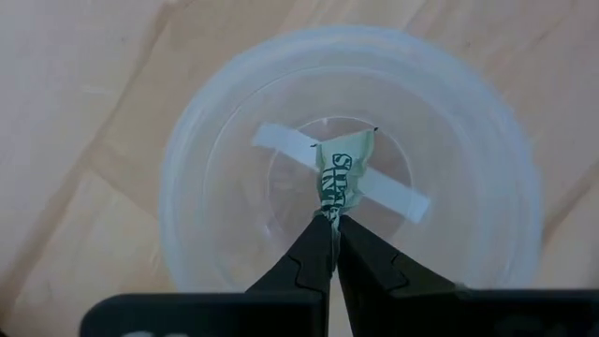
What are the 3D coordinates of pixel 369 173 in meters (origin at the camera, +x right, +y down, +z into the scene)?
(0.029, 0.001, 0.133)

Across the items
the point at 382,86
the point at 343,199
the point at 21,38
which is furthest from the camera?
the point at 21,38

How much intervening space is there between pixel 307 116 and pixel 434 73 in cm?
5.5

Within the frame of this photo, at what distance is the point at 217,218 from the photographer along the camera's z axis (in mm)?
146

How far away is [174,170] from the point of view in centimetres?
14.4

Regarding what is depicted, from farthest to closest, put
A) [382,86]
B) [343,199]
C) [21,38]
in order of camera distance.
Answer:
[21,38] → [382,86] → [343,199]

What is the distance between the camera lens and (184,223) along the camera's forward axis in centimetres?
14.7

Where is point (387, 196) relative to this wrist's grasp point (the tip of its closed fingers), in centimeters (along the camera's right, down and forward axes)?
(2.7, -0.8, 2.3)

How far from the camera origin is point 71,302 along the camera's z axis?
163 millimetres

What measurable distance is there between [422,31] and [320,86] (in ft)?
0.153

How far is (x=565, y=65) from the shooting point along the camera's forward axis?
0.117 m

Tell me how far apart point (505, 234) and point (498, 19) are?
0.088 m

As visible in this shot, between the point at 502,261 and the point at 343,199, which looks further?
the point at 502,261

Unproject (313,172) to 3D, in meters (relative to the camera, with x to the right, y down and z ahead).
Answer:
(0.005, 0.000, 0.136)

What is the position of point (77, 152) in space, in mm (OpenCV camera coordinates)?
(-114, -10, 152)

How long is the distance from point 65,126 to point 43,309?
0.103m

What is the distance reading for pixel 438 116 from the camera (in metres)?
0.126

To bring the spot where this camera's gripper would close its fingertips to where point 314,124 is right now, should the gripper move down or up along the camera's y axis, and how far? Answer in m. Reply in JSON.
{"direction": "up", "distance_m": 0.040}

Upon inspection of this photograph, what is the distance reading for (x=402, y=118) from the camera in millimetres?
128

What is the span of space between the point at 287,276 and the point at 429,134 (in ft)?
0.305

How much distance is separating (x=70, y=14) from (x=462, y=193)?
0.199m

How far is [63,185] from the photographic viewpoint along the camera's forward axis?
15.6 cm

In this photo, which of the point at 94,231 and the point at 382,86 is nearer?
the point at 382,86

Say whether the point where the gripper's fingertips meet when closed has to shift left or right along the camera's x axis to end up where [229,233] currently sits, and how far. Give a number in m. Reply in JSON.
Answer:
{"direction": "left", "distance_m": 0.045}

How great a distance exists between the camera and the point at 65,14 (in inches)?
5.68

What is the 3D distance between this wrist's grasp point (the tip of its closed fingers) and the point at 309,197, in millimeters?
30
